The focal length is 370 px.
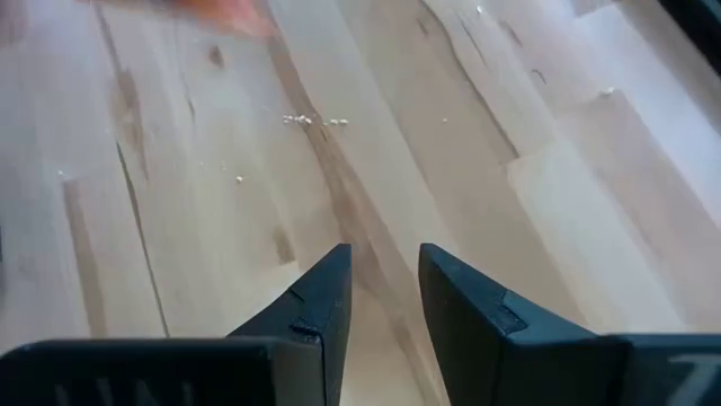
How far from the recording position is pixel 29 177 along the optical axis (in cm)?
24.6

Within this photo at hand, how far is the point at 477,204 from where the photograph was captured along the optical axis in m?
0.211

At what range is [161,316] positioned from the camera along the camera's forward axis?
21.5 cm

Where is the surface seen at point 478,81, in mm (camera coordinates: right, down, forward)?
(75, -77, 230)

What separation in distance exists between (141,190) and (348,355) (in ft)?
0.550

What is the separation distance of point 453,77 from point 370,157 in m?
0.075

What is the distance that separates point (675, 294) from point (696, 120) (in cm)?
10.2

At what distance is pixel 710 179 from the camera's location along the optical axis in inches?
7.89

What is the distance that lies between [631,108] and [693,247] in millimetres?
84

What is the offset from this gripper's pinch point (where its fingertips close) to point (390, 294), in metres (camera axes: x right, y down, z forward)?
(0.007, 0.032, 0.095)

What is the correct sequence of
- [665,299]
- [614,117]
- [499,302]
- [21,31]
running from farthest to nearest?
1. [21,31]
2. [614,117]
3. [665,299]
4. [499,302]

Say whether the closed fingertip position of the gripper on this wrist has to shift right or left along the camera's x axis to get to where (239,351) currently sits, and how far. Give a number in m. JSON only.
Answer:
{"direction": "left", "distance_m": 0.022}

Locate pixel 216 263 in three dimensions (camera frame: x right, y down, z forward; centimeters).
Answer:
(-8.5, 3.6, 21.9)

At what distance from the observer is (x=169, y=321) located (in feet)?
0.700

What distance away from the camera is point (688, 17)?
0.220m

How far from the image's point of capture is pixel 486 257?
8.00 inches

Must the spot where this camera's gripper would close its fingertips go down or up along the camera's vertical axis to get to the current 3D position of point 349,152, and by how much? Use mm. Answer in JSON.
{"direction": "up", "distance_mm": 50}

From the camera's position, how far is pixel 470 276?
0.083 metres

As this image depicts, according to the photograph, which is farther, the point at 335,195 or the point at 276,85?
the point at 276,85

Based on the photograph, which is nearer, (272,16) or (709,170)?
(709,170)

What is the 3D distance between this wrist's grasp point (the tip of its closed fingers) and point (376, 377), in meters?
0.112

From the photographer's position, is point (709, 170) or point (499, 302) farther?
point (709, 170)

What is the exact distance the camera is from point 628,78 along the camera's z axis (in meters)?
0.220

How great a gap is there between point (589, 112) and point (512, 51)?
0.061m

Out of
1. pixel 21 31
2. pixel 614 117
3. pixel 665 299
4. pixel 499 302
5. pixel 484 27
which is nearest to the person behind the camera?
pixel 499 302

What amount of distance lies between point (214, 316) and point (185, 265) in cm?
3.6

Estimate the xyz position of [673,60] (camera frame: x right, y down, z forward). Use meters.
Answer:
(0.190, -0.087, 0.219)
